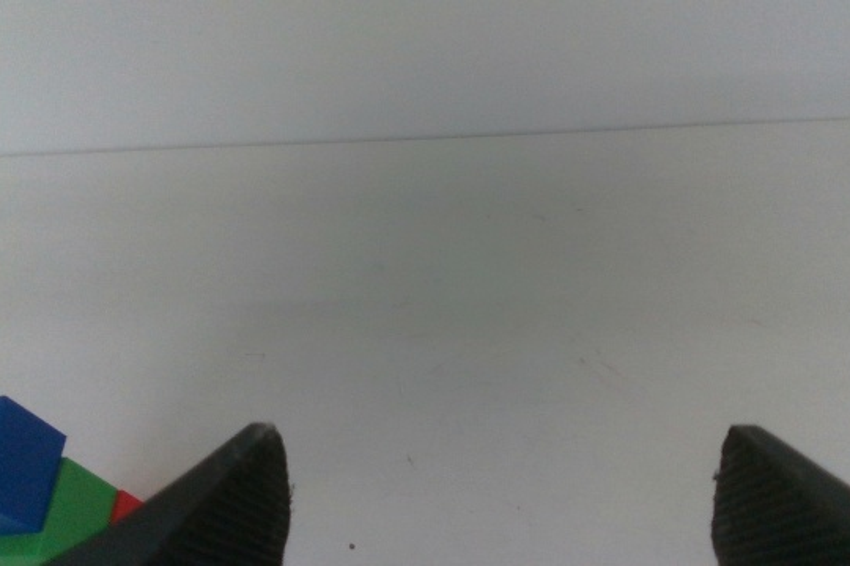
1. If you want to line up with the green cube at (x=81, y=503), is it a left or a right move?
left
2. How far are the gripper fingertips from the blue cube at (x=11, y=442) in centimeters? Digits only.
30.6
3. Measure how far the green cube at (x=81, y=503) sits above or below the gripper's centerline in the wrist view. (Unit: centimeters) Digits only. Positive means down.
16.0
